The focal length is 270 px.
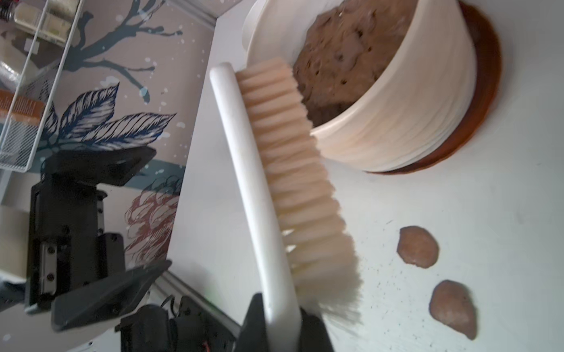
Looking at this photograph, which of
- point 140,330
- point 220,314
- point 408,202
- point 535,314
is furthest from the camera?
point 220,314

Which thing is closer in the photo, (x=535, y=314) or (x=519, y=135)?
(x=535, y=314)

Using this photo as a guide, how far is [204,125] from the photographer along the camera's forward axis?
74.5 centimetres

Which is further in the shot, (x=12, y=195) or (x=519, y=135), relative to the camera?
(x=12, y=195)

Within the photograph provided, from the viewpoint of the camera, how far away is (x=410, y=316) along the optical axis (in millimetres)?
307

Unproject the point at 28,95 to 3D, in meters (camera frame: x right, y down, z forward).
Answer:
(-0.506, -0.152, 0.530)

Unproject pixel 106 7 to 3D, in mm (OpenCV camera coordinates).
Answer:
(-456, -409, 675)

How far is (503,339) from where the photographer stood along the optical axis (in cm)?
25.0

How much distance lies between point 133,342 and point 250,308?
0.481m

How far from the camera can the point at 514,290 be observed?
0.249m

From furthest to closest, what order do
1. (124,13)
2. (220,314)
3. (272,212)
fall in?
(124,13) > (220,314) > (272,212)

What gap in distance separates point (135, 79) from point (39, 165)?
29.7cm

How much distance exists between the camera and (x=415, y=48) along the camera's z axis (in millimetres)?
173

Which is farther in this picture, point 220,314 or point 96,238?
point 220,314

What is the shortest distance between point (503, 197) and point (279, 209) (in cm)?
27.4

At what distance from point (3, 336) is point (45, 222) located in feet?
2.053

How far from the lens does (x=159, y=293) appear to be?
2.449 feet

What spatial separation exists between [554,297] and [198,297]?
1.903 ft

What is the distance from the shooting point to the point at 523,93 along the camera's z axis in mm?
261

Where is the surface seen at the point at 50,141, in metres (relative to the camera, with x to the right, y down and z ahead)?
(-0.540, -0.076, 0.630)

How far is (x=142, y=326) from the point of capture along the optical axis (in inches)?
18.55

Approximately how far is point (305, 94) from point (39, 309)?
0.300 metres

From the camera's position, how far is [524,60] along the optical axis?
0.265 metres
